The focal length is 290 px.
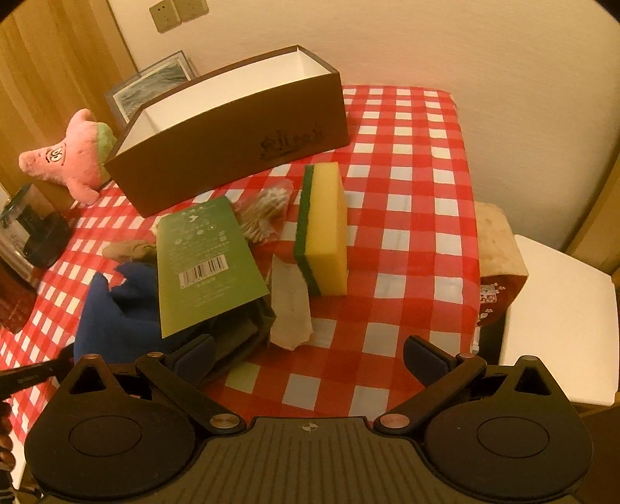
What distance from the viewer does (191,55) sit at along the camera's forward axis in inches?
21.27

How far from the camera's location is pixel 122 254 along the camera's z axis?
283 millimetres

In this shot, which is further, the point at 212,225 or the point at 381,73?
the point at 381,73

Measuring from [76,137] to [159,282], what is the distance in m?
0.486

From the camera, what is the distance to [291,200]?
13.72 inches

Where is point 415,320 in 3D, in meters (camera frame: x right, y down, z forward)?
(0.091, 0.045, 0.232)

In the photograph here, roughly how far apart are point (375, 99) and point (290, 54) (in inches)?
7.51

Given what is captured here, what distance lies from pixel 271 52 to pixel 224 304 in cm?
49.7

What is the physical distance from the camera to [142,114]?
0.447m

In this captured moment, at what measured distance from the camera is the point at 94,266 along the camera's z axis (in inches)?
14.61

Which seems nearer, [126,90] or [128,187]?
[128,187]

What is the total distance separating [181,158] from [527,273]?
24.34 inches

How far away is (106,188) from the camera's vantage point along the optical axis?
0.510 metres

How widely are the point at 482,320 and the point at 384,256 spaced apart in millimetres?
474

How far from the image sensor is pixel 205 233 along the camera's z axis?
11.21 inches

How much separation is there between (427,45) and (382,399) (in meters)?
0.594

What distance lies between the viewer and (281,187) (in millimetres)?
327

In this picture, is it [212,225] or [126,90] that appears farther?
[126,90]

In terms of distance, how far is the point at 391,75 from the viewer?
48.5 centimetres

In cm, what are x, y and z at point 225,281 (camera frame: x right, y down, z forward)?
(-6.9, 1.1, 23.2)

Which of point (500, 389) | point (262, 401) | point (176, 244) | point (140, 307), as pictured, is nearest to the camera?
point (500, 389)

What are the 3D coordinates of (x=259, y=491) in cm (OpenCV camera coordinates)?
(-0.8, 3.7, 3.7)

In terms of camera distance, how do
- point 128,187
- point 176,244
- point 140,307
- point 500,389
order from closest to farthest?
point 500,389, point 140,307, point 176,244, point 128,187
